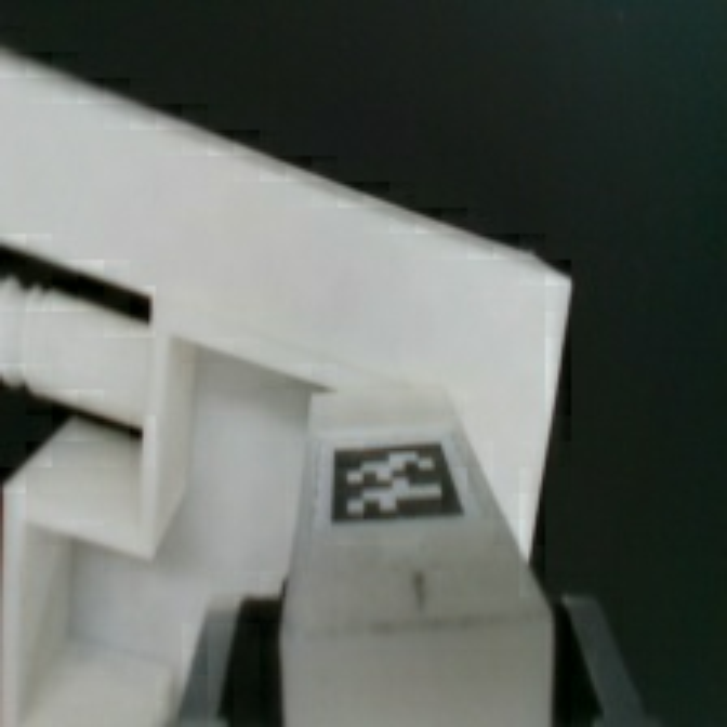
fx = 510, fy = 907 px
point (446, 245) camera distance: 0.116 meters
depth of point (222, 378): 0.146 meters
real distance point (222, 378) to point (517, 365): 0.081 meters
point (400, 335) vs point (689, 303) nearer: Point (400, 335)
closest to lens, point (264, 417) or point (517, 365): Point (517, 365)
